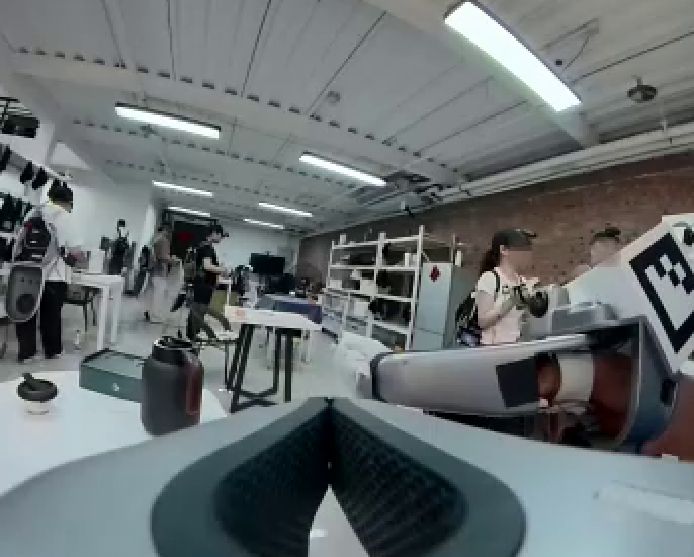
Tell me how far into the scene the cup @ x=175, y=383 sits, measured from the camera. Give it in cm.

53.9 centimetres

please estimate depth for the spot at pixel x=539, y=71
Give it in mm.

1452 millimetres

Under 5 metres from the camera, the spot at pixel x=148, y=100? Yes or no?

yes

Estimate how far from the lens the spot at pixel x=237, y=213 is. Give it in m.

4.898 metres

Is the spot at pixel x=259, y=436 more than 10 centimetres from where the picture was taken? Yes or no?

no

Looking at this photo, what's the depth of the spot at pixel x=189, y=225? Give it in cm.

460.0 centimetres

